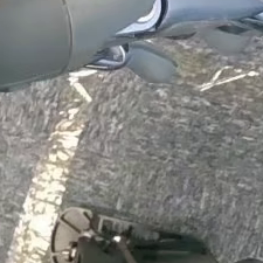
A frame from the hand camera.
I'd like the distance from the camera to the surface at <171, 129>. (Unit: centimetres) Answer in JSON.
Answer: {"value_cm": 23.0}
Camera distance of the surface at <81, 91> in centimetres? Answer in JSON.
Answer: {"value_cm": 23.9}
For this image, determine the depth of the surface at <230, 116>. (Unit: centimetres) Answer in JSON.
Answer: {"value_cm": 22.3}
